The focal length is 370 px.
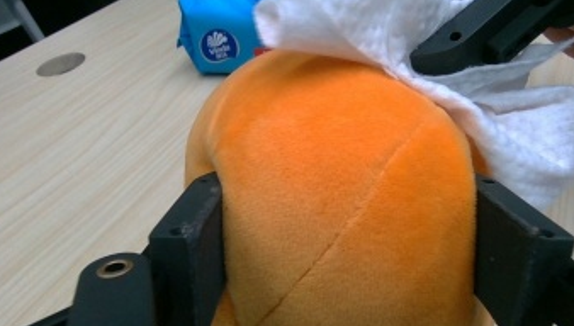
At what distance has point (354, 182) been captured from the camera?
2.90 inches

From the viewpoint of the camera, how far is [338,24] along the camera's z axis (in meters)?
0.09

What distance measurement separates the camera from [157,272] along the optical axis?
68mm

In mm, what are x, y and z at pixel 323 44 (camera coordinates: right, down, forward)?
(9, -27, 85)

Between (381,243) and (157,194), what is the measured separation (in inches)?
8.09

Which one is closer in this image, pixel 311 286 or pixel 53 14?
pixel 311 286

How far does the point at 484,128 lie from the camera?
0.337 feet

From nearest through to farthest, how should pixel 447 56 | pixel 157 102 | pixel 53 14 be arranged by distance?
pixel 447 56
pixel 157 102
pixel 53 14

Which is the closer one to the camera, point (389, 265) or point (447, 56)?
point (389, 265)

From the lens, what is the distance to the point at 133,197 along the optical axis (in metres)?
0.25

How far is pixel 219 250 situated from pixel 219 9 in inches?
10.56

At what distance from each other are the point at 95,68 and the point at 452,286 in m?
0.41

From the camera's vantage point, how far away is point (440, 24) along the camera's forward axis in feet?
0.34

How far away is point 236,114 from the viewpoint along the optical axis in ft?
0.29

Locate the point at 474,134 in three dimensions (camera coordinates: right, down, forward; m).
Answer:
(0.055, -0.008, 0.104)

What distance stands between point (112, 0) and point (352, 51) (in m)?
1.64

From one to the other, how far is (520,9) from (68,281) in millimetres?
242

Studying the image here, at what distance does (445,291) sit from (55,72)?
44.3 cm

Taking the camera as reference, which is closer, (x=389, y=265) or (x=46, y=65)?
(x=389, y=265)

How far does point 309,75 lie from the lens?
8.7 centimetres

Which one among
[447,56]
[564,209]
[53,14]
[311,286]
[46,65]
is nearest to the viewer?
[311,286]

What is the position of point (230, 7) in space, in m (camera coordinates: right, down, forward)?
(-0.045, -0.125, 0.302)

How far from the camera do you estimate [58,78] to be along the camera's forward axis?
387mm
